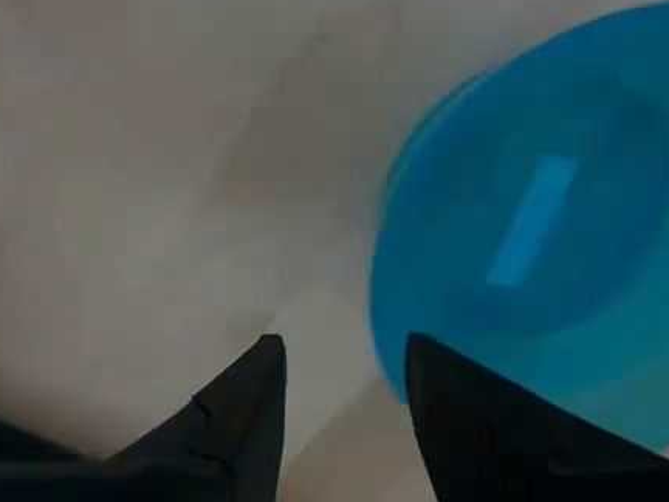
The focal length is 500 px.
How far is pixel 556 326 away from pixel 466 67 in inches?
3.79

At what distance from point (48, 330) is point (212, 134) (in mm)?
92

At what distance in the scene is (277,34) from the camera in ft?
0.453

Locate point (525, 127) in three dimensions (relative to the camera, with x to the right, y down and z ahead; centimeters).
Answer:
(5.5, -3.6, 15.0)

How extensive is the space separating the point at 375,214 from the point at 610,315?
0.307ft

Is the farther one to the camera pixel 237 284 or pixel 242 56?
pixel 237 284

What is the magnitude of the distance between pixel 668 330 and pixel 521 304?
55mm

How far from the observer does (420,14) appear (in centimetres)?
13.9

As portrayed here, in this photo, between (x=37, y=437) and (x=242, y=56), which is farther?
(x=37, y=437)

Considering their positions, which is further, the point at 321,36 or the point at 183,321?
the point at 183,321

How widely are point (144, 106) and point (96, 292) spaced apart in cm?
6.5

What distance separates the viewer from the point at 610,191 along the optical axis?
16.2 cm

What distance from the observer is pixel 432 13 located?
139mm

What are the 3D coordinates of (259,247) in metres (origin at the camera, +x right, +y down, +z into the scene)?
(-0.025, -0.001, 0.163)

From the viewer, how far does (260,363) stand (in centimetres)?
8.6

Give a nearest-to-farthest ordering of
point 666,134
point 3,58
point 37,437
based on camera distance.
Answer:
point 3,58 < point 666,134 < point 37,437

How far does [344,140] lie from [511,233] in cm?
6.2

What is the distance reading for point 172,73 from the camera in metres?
0.139

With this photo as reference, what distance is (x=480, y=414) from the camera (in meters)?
0.071

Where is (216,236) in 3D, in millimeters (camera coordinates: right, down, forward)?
(-39, -5, 160)

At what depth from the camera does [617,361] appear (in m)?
0.186

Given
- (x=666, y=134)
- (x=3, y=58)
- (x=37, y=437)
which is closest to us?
(x=3, y=58)

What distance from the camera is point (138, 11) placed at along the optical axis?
132 millimetres
